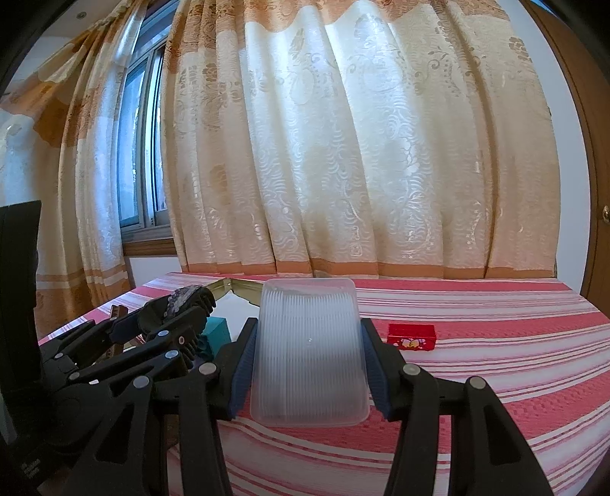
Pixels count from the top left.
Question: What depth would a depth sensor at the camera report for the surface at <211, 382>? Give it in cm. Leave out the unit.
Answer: 6.8

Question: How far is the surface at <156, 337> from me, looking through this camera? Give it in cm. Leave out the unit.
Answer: 10.7

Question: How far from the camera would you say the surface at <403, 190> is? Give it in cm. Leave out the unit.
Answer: 43.8

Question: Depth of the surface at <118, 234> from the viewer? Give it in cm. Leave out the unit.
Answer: 76.5

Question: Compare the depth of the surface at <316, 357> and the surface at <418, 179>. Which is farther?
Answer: surface at <418, 179>

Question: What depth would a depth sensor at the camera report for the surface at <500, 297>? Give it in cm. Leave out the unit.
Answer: 34.2

